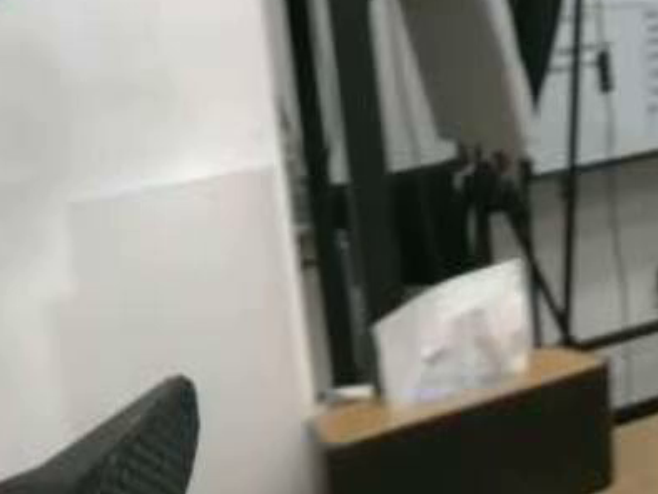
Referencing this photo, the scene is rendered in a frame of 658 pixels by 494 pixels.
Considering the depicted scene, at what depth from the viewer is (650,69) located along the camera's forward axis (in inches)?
99.18

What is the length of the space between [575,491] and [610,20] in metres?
2.120

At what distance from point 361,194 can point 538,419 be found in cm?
28.9

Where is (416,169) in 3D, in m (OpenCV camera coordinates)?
(0.296, -0.191, 2.695)

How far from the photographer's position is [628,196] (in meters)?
2.758

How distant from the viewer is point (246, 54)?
2.169ft

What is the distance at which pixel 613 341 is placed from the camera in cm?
280.2

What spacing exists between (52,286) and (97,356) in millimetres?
58

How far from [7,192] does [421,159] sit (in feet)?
7.076

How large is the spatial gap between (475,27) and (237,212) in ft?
2.370

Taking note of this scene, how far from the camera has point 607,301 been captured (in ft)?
9.211

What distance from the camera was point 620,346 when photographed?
2819mm

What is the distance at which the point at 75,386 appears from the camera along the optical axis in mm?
646

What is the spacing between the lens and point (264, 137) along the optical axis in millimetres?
667

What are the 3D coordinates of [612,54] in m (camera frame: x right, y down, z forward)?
(0.898, -0.462, 2.500)

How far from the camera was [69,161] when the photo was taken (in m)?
0.650

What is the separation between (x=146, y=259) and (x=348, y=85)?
268mm

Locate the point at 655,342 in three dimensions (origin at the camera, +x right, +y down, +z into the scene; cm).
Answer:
(120.1, 26.4, 284.5)
